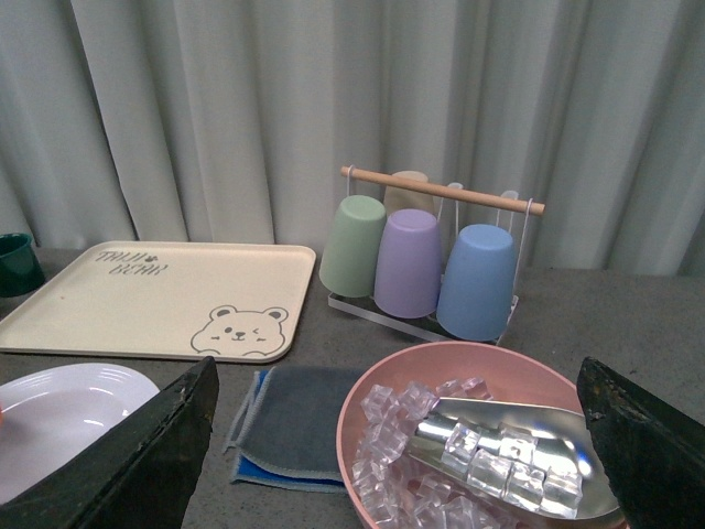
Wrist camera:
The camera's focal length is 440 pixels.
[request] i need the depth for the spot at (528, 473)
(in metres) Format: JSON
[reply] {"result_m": 0.294}
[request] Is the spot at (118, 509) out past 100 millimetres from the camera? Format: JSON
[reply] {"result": false}
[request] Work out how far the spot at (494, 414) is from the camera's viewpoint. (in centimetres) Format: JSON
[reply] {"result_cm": 33.0}
